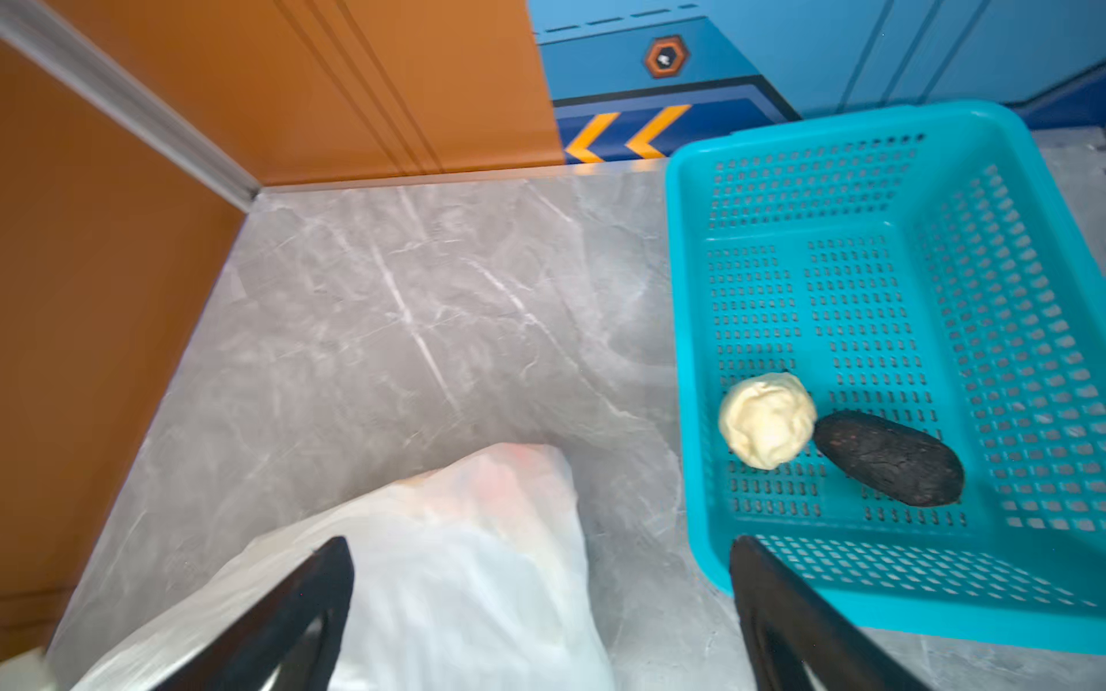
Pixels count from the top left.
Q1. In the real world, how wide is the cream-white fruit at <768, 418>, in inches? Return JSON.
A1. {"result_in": 2.9}

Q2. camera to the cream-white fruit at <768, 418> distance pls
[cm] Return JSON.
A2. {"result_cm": 30.5}

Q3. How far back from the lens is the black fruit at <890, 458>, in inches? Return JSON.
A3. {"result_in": 11.4}

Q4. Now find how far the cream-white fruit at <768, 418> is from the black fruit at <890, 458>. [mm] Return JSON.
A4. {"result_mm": 87}

